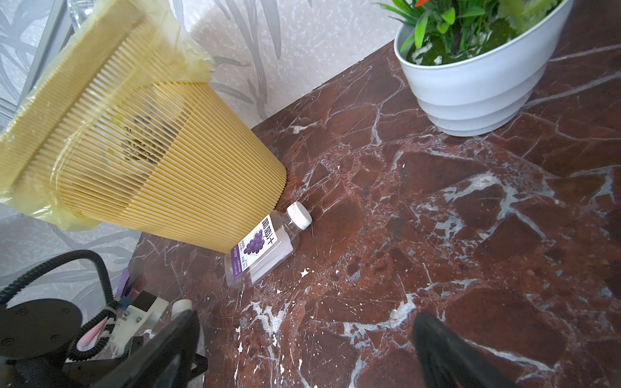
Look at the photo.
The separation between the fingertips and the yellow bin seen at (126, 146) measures 10.0in.
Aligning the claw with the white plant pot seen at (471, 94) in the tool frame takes 6.2in to the right and 3.0in up.
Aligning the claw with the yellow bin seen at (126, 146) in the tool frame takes 7.3in to the left and 1.1in up.
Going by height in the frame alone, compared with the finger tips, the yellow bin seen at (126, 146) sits higher.
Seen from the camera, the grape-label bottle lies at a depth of 12.5in.
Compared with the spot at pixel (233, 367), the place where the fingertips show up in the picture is higher.
